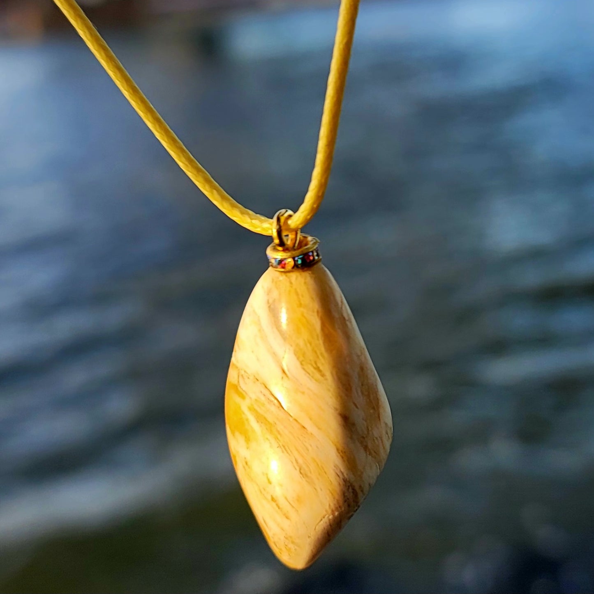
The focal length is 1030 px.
**Question:** need width of the pendant seen at column 302, row 404
**Answer:** 1.8 centimetres.

**Question:** What would a ruler say the pendant seen at column 302, row 404 is, lengthwise?
**Answer:** 4.0 centimetres.

**Question:** Camera distance of the pendant seen at column 302, row 404?
**Answer:** 11.5 centimetres.

